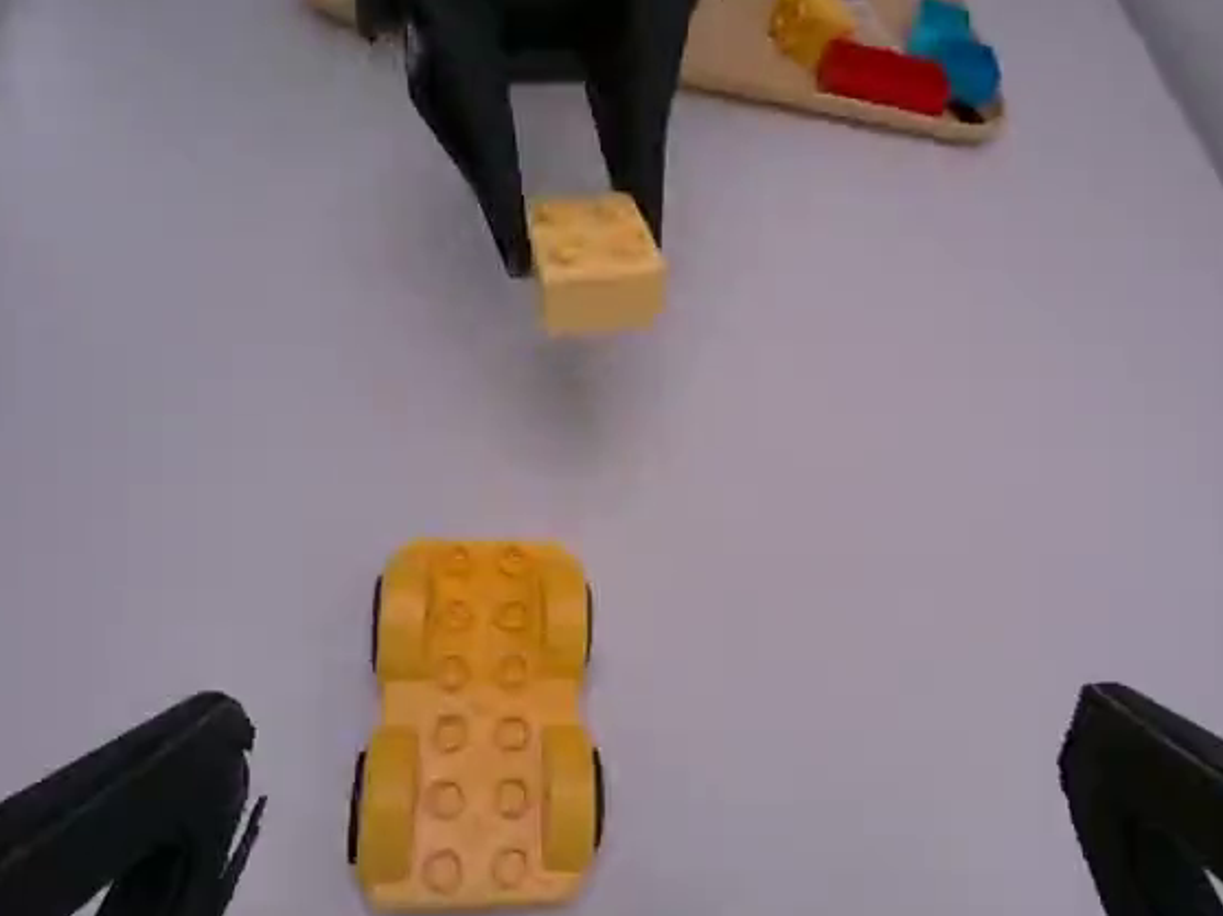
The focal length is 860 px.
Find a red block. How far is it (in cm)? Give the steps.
Position in the image: (864, 73)
Edges: (821, 62), (947, 90)
Size in pixels = √((947 - 821)² + (90 - 62)²) = 129 px
Physical size ≈ 7.0 cm
Depth = focal length · physical size / size in pixels = 860 · 7.0 / 129 = 46.7 cm
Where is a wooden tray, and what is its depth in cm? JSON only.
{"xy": [733, 58], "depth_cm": 46.2}
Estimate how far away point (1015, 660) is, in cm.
29.4
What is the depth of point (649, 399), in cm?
32.3
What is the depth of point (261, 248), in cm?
32.4
